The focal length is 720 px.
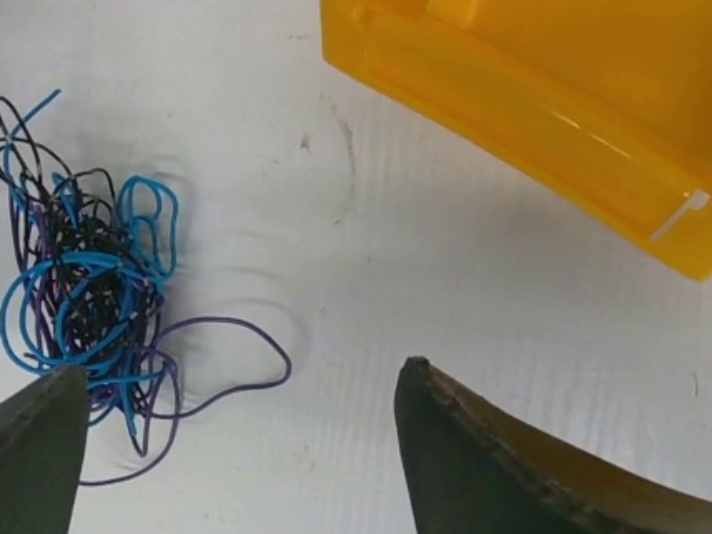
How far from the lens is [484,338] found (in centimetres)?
24.2

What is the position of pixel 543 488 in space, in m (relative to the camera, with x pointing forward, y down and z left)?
(0.084, 0.025, -0.021)

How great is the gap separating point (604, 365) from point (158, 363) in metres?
0.17

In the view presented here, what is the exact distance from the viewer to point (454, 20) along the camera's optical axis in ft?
0.76

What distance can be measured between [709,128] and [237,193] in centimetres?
15.2

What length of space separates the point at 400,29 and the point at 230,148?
0.326ft

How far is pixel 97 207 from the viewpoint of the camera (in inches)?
11.41

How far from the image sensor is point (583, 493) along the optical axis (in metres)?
0.08

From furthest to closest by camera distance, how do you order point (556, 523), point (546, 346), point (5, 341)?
point (5, 341)
point (546, 346)
point (556, 523)

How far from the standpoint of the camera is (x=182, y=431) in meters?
0.29

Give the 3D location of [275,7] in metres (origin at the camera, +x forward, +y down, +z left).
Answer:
(0.255, -0.092, 0.029)

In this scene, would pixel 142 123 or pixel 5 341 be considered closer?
pixel 142 123

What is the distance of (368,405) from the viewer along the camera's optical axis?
259mm

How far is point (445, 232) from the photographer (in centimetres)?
24.3

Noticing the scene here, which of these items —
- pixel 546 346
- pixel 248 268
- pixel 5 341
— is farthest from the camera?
pixel 5 341

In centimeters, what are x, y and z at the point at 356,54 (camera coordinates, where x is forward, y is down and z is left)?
(20.6, -6.0, 0.1)

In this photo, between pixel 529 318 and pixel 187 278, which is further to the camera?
pixel 187 278

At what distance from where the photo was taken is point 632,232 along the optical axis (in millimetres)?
191

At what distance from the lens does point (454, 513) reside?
0.369 ft

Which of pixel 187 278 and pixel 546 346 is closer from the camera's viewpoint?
pixel 546 346

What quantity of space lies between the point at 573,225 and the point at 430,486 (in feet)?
0.41

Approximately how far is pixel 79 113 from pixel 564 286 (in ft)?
0.66

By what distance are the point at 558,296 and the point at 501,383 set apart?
33 mm
